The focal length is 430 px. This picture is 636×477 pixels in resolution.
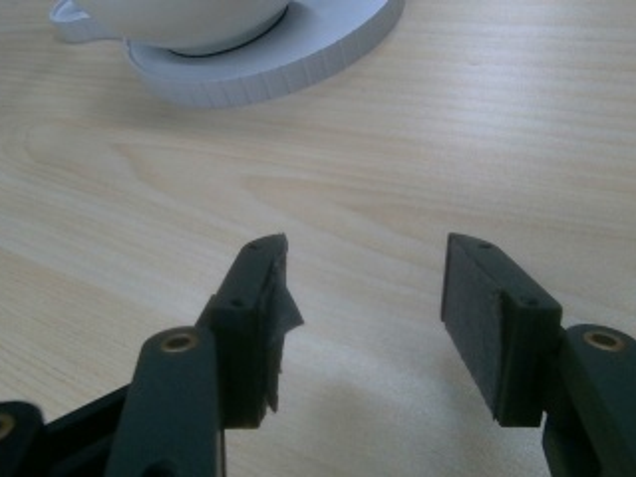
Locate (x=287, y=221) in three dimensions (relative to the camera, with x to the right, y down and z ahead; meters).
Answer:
(-0.011, -0.006, 0.162)

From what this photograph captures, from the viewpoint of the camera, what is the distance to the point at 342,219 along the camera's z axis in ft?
0.51

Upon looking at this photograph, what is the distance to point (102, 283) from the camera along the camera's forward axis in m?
0.17

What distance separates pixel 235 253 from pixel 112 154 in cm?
10.1

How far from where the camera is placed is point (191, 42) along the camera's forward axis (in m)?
0.20

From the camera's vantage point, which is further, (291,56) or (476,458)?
(291,56)

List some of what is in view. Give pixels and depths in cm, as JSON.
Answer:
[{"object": "bare table", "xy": [503, 150], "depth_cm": 15.8}]

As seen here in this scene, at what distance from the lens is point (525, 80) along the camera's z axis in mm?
177

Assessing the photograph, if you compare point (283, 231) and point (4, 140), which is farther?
point (4, 140)

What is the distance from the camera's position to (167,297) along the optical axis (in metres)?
0.15

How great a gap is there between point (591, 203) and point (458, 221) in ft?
0.14

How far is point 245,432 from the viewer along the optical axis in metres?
0.12

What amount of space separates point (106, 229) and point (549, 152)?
0.581 feet

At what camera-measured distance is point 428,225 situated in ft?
0.48

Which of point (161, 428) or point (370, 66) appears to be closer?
point (161, 428)

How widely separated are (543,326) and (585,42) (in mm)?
170

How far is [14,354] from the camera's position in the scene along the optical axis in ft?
0.51

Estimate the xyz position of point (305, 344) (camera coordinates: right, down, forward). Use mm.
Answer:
(-4, 32, 132)
